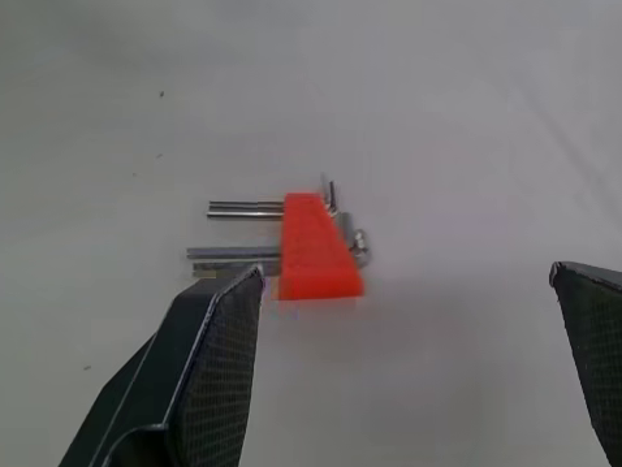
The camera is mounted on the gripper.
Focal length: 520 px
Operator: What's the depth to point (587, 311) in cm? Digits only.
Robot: 8.6
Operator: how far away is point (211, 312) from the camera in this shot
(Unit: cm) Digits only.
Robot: 7.3
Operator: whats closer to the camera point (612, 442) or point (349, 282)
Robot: point (612, 442)
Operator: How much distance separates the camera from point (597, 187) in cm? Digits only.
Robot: 25.3
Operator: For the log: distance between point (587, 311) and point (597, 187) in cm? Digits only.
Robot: 19.7
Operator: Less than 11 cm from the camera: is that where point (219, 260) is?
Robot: Nope.
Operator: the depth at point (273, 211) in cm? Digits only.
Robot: 20.7
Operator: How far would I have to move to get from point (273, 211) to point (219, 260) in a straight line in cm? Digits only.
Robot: 3.2
